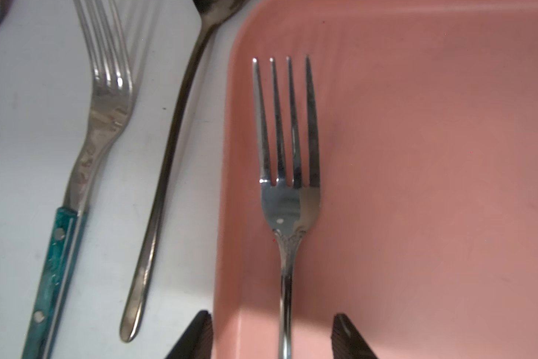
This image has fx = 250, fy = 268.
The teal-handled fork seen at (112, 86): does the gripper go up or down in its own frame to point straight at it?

up

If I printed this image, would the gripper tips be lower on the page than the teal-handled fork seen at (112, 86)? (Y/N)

Y

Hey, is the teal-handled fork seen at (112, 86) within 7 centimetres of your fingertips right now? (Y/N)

N

